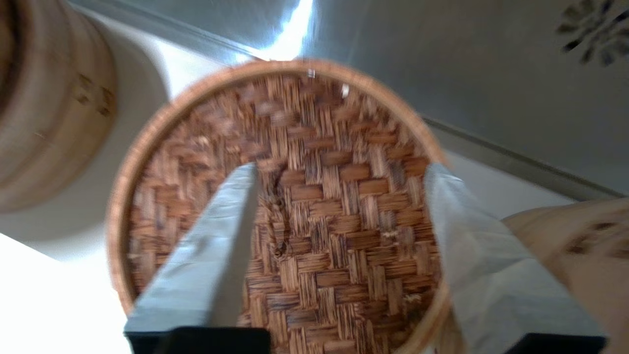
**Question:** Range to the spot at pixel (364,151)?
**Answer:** Somewhere near 0.256 m.

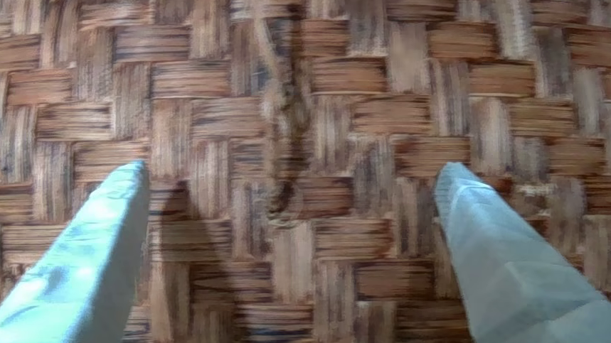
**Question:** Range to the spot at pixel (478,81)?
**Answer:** Somewhere near 0.161 m.

